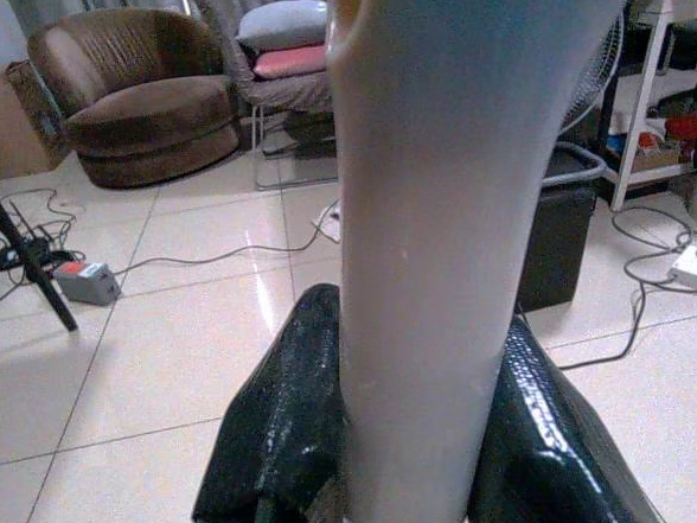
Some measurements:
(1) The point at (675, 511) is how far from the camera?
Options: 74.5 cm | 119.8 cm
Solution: 74.5 cm
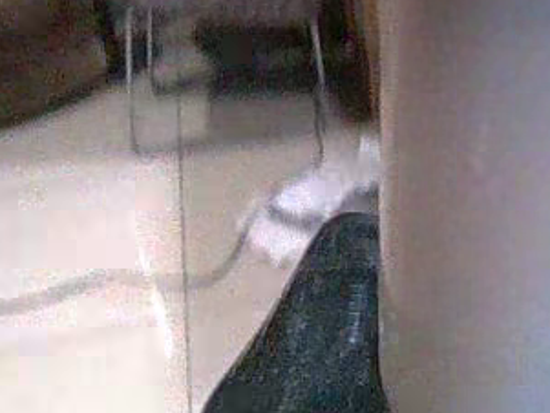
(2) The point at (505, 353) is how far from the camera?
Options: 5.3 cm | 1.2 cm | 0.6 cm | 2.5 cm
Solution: 5.3 cm
